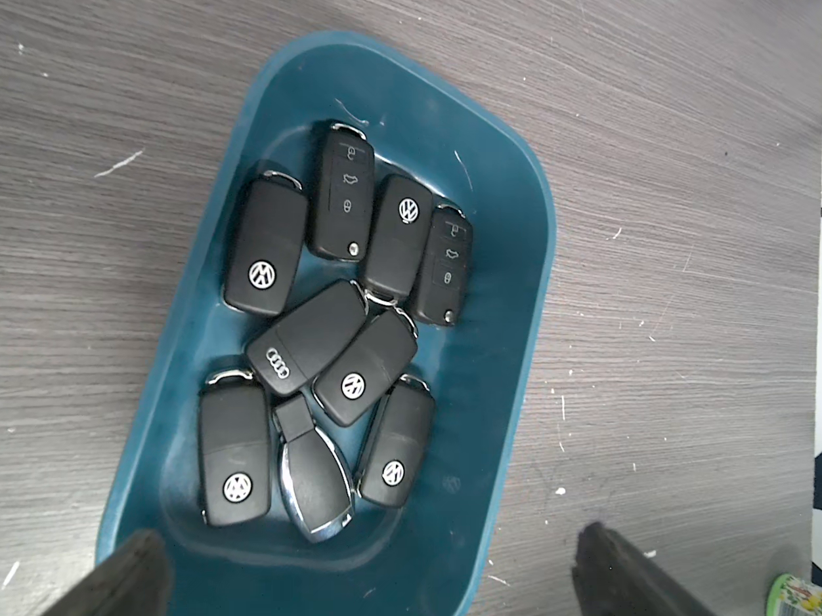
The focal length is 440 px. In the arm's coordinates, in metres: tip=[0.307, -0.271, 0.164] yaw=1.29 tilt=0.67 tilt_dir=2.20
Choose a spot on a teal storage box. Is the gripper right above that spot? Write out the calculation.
Teal storage box: pixel (509, 338)
Going straight down, the gripper lands at: (246, 435)
Offset right in the image ≈ 0.130 m
Offset up in the image ≈ 0.042 m
Image right, in the arm's axes = (cos(yaw), sin(yaw)) = (cos(1.29), sin(1.29)) = (0.277, 0.961)
Image up, in the arm's axes = (-sin(yaw), cos(yaw)) = (-0.961, 0.277)
Move = offset right × image right + offset up × image up = 0.130 × (0.277, 0.961) + 0.042 × (-0.961, 0.277) = (-0.004, 0.137) m
New position = tip + move = (0.307, -0.271) + (-0.004, 0.137) = (0.303, -0.134) m
Length of the move = √((-0.004)² + 0.137²) = 0.137 m
Lined up (within 0.02 m)? 0.137 ≥ 0.02, so no
